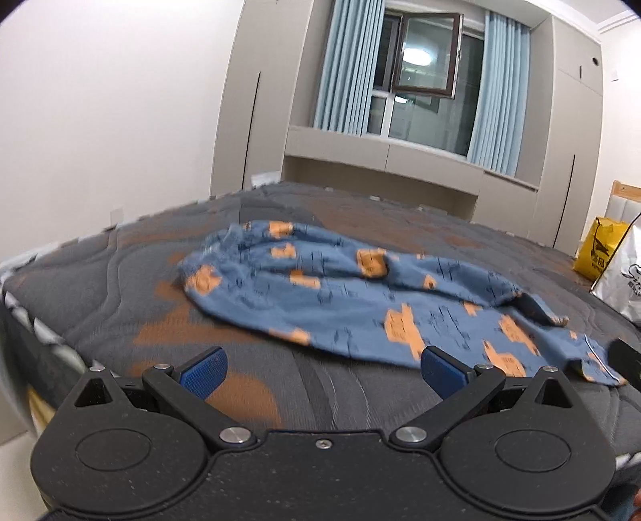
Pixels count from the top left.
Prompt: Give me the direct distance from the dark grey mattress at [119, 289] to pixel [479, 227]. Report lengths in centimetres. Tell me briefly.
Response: Just about 149 centimeters.

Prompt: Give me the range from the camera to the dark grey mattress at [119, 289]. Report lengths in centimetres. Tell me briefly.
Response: Around 30 centimeters.

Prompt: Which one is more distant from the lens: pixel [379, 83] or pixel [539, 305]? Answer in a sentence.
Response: Pixel [379, 83] is the more distant one.

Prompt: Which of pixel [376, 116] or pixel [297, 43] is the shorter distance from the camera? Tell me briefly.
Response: pixel [297, 43]

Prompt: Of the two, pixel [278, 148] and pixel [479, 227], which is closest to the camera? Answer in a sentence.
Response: I'd say pixel [479, 227].

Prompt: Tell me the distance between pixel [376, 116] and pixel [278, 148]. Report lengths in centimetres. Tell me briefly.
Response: Close to 102 centimeters.

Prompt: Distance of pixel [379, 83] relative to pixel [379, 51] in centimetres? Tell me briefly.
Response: Just about 35 centimeters.

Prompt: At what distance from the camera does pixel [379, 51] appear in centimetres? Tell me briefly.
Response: Around 213 centimeters.

